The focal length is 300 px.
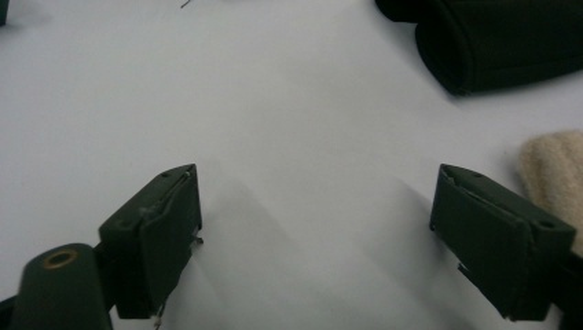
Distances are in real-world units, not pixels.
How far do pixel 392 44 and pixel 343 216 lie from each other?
9.2cm

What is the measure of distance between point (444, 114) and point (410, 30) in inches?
2.07

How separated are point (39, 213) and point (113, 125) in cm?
4.2

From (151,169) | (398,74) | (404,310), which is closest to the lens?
(404,310)

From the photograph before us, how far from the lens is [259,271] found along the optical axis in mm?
98

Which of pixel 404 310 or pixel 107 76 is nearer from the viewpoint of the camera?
pixel 404 310

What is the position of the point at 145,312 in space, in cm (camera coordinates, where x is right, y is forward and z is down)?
(-3.1, 6.2, 3.1)

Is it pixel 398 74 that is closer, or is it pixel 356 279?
pixel 356 279

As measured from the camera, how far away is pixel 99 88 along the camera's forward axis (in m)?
0.135

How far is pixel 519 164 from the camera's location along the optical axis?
10.4 centimetres

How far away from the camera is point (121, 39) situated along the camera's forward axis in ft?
0.491

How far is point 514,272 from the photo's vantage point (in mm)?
61

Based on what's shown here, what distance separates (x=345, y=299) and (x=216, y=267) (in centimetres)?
4.3

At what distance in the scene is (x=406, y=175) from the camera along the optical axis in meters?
0.113

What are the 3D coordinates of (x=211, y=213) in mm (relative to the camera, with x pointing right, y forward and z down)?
(-29, 107, 18)

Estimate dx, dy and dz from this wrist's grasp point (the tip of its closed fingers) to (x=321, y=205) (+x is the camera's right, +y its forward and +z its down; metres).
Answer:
(0.002, -0.005, 0.008)

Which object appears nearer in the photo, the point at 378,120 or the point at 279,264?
the point at 279,264

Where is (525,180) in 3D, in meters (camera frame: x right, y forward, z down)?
(0.081, 0.102, 0.006)

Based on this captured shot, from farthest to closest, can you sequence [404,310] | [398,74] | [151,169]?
[398,74] > [151,169] > [404,310]

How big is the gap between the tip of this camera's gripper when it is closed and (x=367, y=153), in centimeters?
2.4

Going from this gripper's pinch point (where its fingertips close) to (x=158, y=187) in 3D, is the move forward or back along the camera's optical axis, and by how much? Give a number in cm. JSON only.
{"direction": "back", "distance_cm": 3.8}

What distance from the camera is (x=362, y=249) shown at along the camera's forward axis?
0.330 feet

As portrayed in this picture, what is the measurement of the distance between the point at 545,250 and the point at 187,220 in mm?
81

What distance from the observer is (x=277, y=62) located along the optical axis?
140 millimetres

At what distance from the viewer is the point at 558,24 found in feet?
0.394

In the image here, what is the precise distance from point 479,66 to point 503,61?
12mm

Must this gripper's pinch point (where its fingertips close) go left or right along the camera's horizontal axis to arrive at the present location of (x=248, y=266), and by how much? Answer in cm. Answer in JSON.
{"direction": "left", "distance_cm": 2.3}
